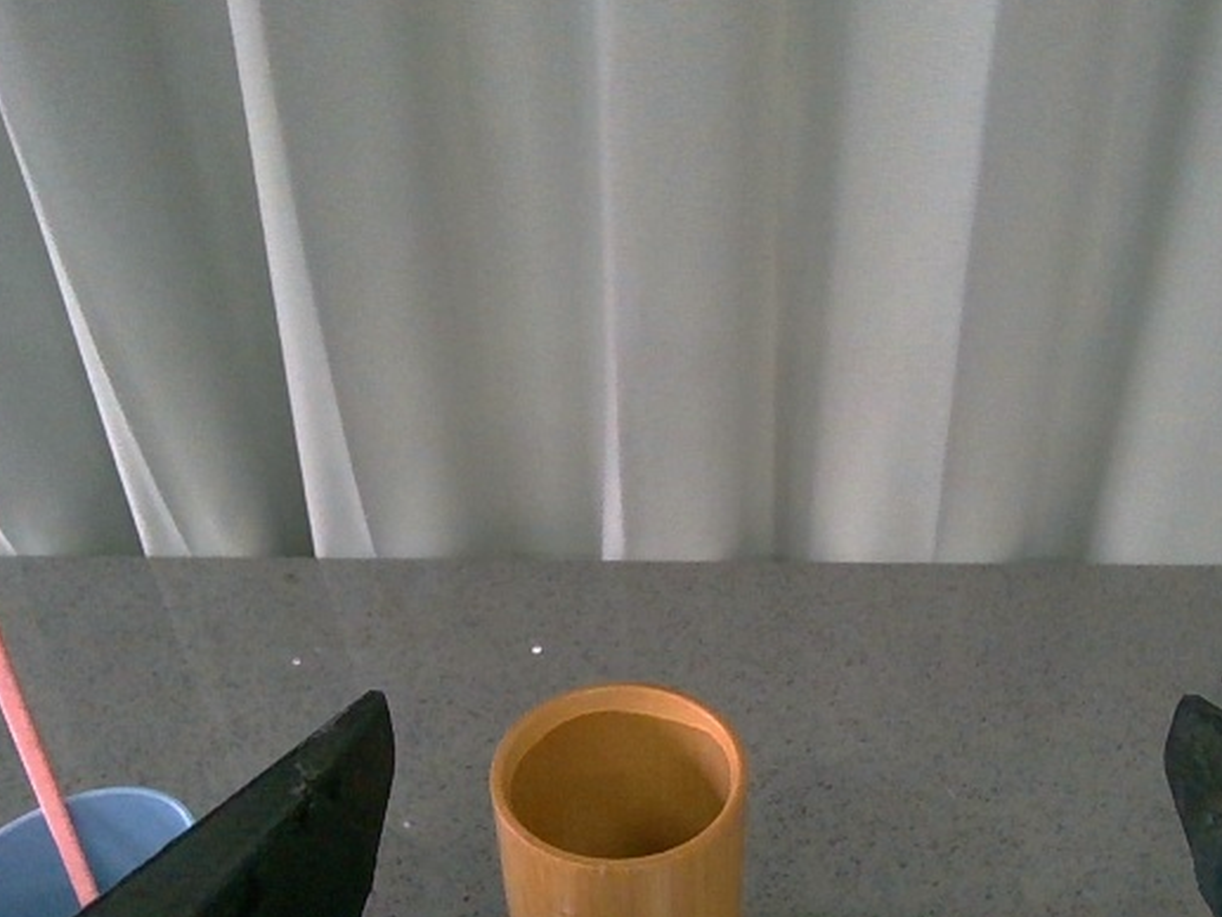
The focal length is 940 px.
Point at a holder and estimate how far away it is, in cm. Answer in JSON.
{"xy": [620, 873], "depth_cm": 26.7}
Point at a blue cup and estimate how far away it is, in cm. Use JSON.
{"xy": [36, 878], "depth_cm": 31.9}
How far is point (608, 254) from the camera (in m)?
0.529
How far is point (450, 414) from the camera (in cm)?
60.9
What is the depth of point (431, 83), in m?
0.510
